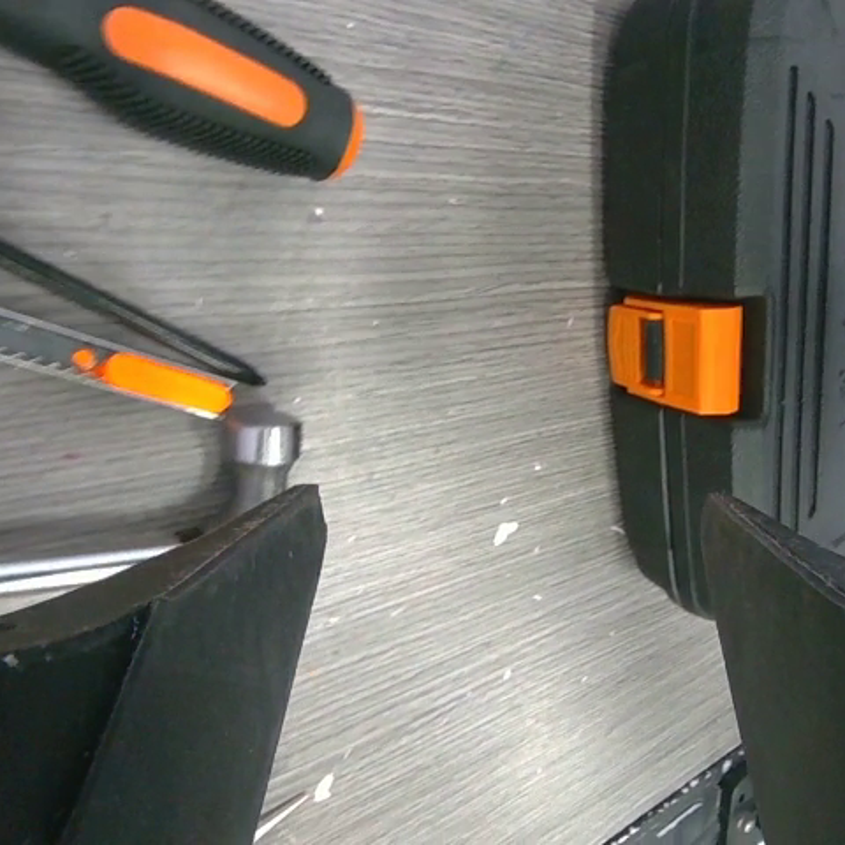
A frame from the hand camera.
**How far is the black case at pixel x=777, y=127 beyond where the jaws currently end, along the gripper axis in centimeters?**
11.9 centimeters ahead.

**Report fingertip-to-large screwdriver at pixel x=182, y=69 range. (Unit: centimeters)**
11.0 centimeters from the fingertips.

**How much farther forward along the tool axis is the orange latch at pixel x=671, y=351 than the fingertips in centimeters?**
8.9 centimeters in the pointing direction.

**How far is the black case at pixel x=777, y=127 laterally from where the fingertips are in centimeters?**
Approximately 7.9 centimeters to the right.

